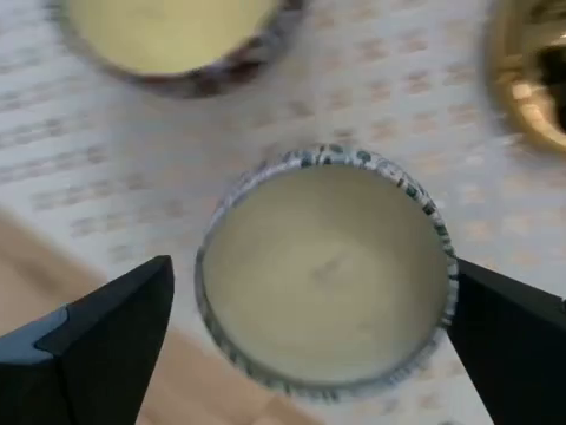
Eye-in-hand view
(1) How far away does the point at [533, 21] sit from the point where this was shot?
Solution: Approximately 9.5 cm.
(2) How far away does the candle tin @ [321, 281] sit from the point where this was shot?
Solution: Approximately 9.0 cm.
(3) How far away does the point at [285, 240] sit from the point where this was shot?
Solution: Approximately 8.9 cm.
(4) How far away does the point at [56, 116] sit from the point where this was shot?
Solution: Approximately 11.6 cm.
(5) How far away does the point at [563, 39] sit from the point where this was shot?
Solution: Approximately 9.4 cm.
